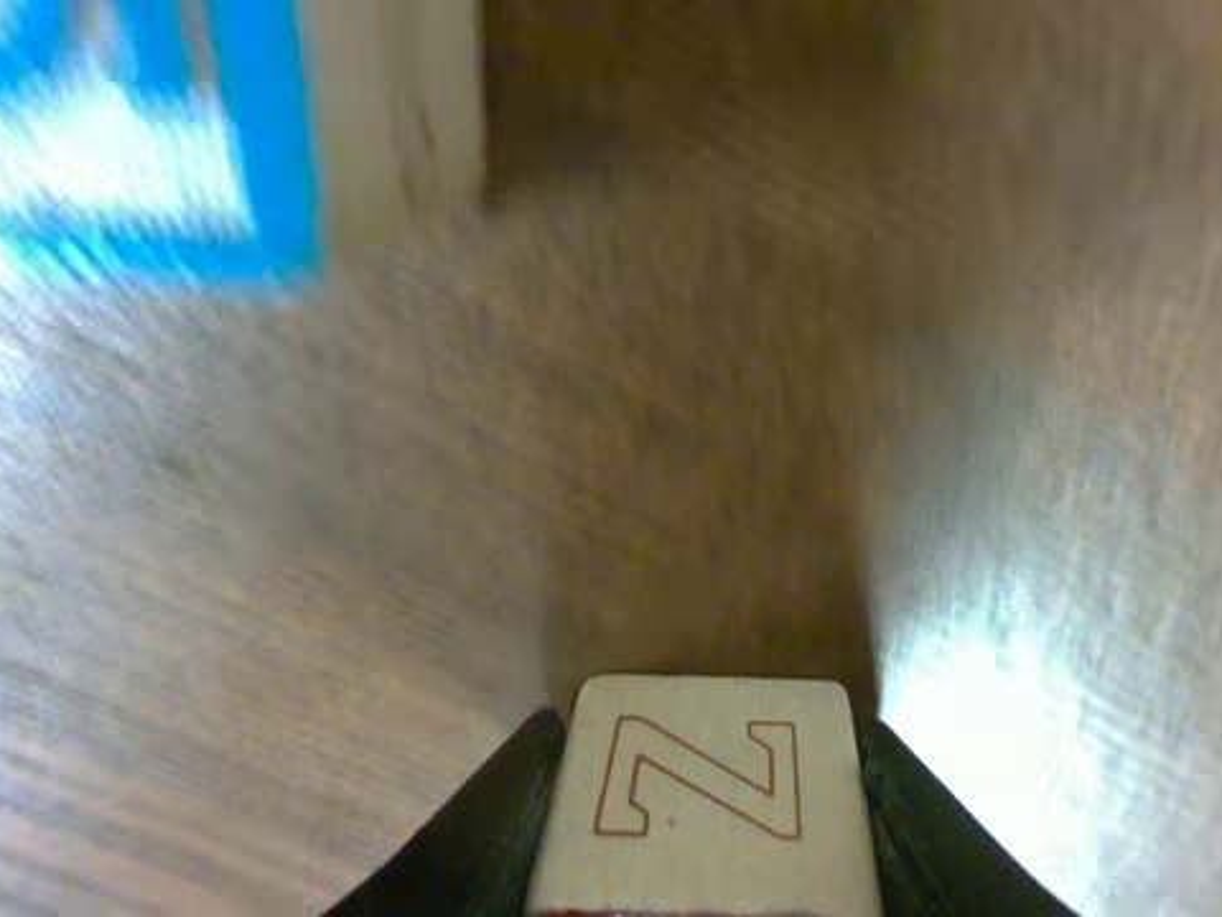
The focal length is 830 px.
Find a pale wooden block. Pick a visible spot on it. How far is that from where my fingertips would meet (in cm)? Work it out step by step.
Where the fingertips would meet: pixel (701, 760), depth: about 9.5 cm
Pale wooden block: pixel (706, 824), depth: about 7.4 cm
Ahead = object depth - fingertip depth = 7.4 - 9.5 = -2.1 cm
Right of the fingertips: about 0.0 cm
Down from the fingertips: about -0.2 cm
Distance = sqrt(ahead^2 + right^2 + down^2) = sqrt((-2.1)^2 + 0.0^2 + (-0.2)^2) = 2.1 cm
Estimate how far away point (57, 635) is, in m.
0.095
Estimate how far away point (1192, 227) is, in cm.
7.1
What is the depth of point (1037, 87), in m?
0.067
